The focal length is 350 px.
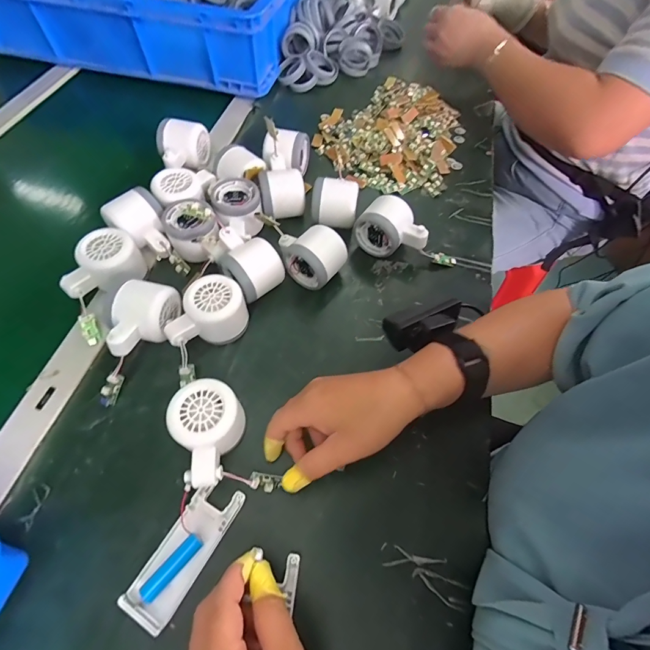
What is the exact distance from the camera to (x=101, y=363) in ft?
1.204

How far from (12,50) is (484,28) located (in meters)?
0.798

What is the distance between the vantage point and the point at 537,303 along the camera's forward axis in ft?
1.056

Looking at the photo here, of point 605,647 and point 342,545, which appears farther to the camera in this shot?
point 342,545

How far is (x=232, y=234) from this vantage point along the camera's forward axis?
15.58 inches

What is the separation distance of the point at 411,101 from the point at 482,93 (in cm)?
16.8

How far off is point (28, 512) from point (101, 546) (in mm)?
71

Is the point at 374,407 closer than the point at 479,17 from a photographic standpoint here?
Yes

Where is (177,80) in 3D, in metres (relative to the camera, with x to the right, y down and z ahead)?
(-0.253, -0.418, 0.608)

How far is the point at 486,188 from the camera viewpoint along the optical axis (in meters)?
0.513

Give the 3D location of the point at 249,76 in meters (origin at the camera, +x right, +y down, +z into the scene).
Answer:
(-0.123, -0.405, 0.578)

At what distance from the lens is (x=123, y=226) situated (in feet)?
1.326

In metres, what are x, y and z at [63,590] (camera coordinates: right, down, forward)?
(-0.200, 0.203, 0.272)

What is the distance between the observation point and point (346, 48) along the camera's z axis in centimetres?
62.1

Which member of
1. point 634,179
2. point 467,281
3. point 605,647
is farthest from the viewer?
point 634,179

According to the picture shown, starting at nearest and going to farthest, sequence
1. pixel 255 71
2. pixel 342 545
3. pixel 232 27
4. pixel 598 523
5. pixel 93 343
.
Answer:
pixel 598 523 < pixel 342 545 < pixel 93 343 < pixel 232 27 < pixel 255 71

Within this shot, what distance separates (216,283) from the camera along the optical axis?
1.196 feet

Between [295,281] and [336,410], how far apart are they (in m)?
0.200

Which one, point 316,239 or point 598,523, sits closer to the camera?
point 598,523

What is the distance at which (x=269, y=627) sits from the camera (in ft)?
0.730

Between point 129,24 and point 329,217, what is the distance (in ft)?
1.529

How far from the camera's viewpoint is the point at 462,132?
0.578 metres

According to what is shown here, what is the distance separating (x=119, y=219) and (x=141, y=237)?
29mm
